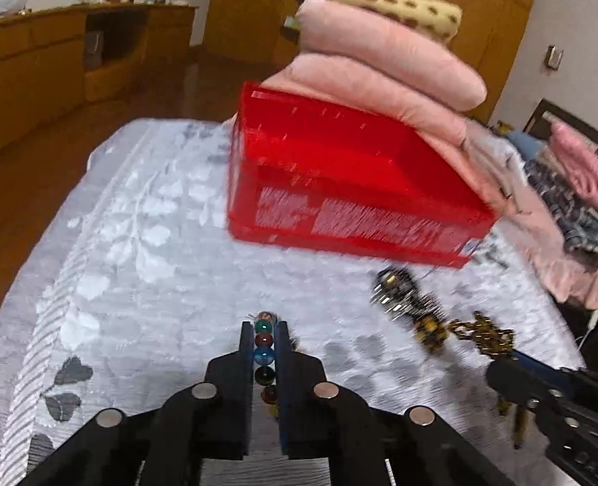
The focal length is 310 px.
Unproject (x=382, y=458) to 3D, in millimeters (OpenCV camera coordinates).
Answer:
(20, 46, 54)

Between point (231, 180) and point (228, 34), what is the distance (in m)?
3.872

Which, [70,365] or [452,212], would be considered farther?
[452,212]

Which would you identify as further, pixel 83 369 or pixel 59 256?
pixel 59 256

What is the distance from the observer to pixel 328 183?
20.5 centimetres

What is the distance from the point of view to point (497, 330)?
0.159 metres

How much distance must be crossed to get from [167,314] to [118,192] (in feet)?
0.430

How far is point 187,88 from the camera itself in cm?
192.8

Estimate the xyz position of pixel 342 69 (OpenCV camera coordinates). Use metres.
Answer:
(0.146, -0.526, 0.837)

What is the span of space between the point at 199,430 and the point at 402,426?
52mm

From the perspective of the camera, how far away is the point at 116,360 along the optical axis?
133mm

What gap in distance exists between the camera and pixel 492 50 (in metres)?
2.408

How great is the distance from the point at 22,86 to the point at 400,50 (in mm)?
1518

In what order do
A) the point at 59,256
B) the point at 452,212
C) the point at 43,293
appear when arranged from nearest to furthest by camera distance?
the point at 43,293 → the point at 59,256 → the point at 452,212

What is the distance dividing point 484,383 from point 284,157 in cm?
31.6

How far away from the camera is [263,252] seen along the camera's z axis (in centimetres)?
22.9

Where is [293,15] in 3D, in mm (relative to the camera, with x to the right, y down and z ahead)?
(21, -2608, 2879)

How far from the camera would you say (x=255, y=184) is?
200 mm

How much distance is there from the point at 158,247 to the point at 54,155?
1.275 metres

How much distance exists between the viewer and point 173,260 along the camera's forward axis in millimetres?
197

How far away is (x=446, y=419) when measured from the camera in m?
0.164

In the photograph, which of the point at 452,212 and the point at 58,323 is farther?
the point at 452,212

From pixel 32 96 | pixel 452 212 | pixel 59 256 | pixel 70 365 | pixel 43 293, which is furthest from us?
pixel 32 96
